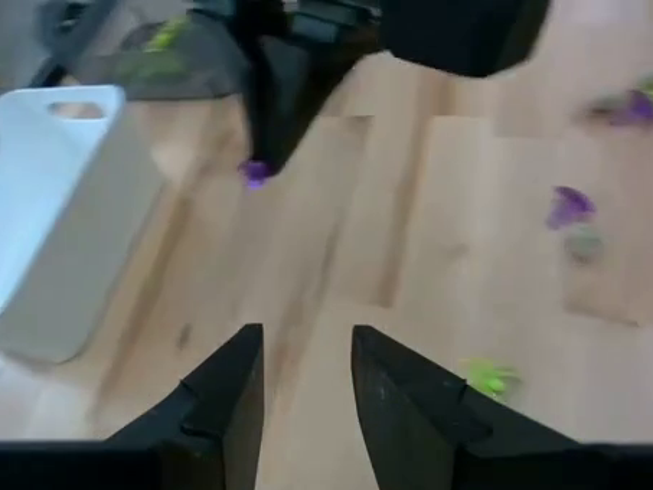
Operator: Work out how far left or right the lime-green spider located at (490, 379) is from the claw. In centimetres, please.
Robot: Right: 10.5 centimetres.
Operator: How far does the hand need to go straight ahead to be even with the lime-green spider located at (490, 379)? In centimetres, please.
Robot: About 10.8 centimetres.
